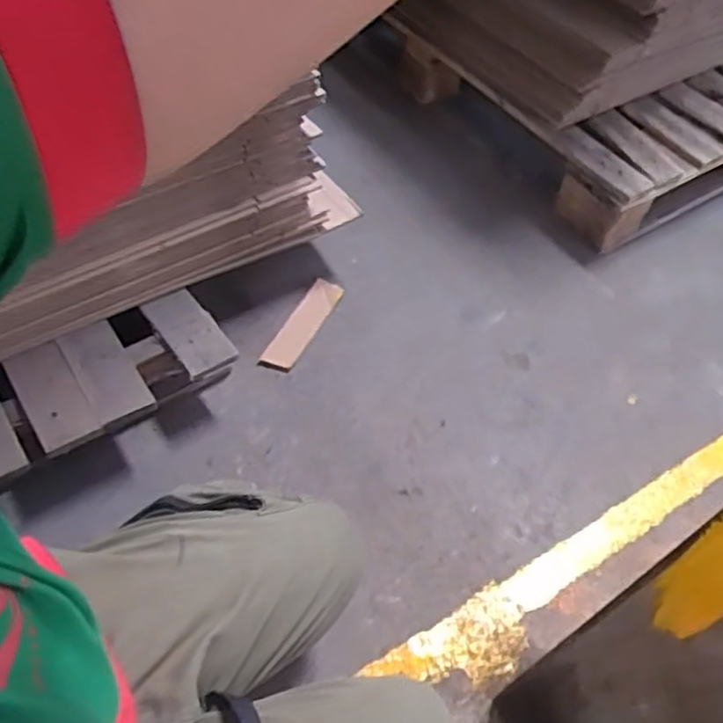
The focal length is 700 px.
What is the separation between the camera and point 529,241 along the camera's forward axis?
136.2cm

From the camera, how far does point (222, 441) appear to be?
1.054m

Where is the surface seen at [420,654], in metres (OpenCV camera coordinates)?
(0.075, 0.370, 0.889)

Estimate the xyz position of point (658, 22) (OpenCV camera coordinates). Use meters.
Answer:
(0.533, -0.609, 1.265)

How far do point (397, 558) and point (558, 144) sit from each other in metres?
0.876

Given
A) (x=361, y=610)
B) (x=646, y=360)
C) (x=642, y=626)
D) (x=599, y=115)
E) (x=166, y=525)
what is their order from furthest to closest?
(x=599, y=115) > (x=646, y=360) > (x=361, y=610) > (x=166, y=525) > (x=642, y=626)

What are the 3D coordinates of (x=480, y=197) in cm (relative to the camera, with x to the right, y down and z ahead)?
(24.2, -33.3, 143.1)

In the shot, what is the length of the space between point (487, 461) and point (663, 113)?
34.27 inches

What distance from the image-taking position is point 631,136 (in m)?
1.394

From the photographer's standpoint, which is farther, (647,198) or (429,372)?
(647,198)

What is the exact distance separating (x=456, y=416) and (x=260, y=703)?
1.970ft

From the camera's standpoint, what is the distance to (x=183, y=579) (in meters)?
0.639

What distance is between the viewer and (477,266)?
1.320 metres

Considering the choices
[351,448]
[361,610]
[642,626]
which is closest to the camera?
[642,626]

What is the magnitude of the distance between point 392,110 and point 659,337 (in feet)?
2.412

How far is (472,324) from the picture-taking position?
1.230 m

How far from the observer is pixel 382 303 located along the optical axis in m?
1.249

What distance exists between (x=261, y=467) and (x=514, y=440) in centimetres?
39.5

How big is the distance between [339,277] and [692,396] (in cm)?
64.1

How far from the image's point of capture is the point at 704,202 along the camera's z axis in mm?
1500

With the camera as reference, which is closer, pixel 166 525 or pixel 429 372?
pixel 166 525

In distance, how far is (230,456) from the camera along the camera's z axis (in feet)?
3.434

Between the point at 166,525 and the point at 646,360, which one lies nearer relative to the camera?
the point at 166,525
